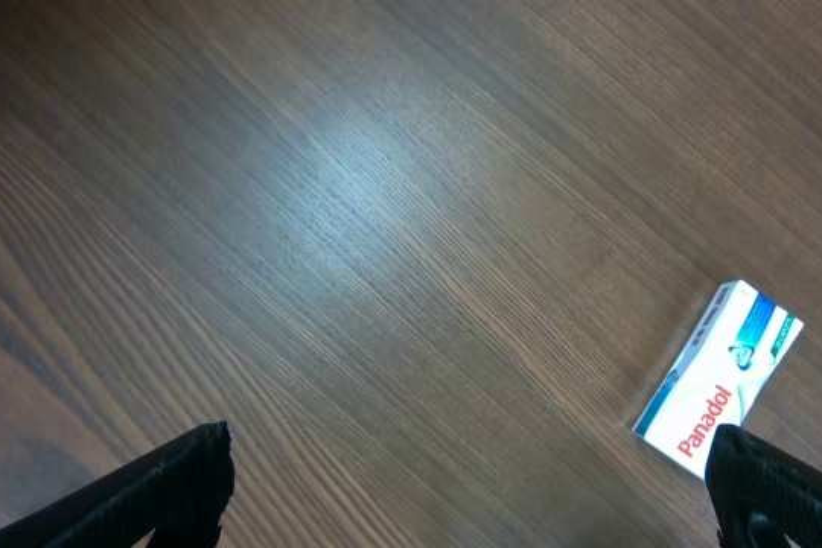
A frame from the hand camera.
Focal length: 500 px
(1) I need to center on the white Panadol box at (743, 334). Shift left or right?
Solution: Right.
(2) Approach-axis distance from fingertips to the white Panadol box, please. A rough figure will do.
Solution: 19 cm.
